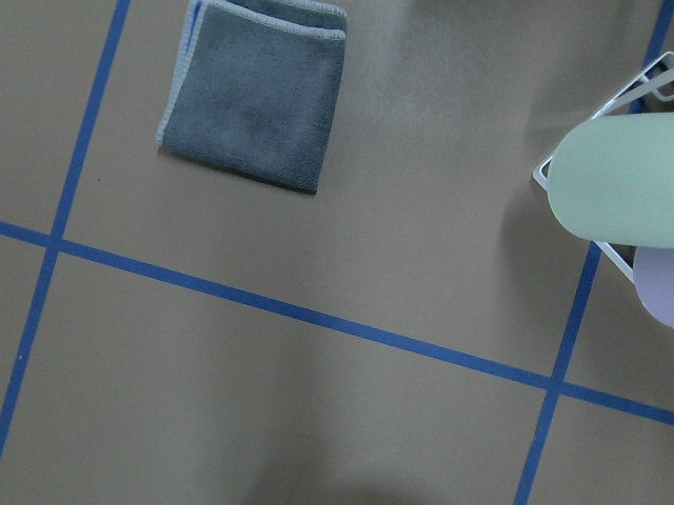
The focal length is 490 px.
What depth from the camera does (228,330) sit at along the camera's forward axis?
1.219 ft

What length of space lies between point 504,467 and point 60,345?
1.152 ft

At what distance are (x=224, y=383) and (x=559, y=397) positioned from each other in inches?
9.94

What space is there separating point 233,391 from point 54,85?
10.75 inches

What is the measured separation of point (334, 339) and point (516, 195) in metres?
0.17

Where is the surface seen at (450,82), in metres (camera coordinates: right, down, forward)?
(0.084, -0.127, 0.366)

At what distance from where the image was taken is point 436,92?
1.200ft

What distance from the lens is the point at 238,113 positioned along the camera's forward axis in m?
0.36

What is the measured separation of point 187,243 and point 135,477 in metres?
0.18

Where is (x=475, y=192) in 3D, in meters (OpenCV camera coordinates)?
(0.103, -0.044, 0.365)

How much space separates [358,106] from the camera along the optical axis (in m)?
0.37

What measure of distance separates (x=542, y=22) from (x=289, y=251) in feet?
0.84

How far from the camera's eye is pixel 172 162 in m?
0.37

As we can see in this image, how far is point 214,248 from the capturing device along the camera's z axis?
0.37 m

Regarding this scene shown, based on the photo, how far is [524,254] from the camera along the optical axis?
36.4 cm

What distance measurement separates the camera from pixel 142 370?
14.70 inches

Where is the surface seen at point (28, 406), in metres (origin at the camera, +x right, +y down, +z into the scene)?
(-0.240, 0.121, 0.376)

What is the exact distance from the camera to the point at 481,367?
1.200 ft
